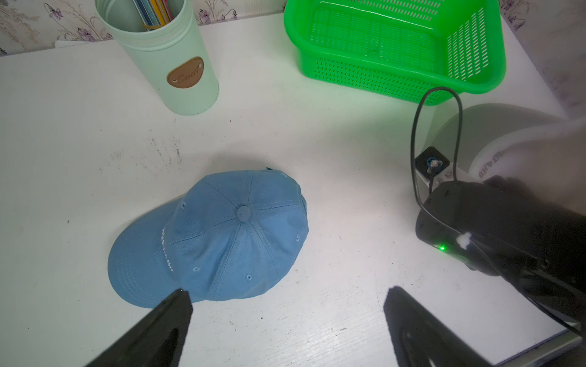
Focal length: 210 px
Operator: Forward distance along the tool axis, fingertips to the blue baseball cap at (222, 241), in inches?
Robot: 4.3 inches more.
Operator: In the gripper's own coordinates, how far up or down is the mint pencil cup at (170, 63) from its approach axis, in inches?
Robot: Move 3.8 inches up.
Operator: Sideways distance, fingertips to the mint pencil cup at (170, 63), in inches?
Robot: Estimate: 6.2 inches left.
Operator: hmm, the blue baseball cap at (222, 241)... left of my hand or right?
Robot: The answer is left.
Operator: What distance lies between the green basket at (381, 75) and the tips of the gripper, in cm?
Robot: Around 38.1 centimetres, I'd say.
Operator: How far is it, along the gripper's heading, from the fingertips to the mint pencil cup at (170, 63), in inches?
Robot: 9.8 inches forward.
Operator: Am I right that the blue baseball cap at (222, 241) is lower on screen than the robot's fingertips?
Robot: No.
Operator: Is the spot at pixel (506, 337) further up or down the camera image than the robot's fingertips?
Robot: The spot at pixel (506, 337) is further down in the camera image.
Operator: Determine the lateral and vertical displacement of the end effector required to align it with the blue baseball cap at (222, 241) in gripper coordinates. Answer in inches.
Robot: It's 2.9 inches left and 2.6 inches down.
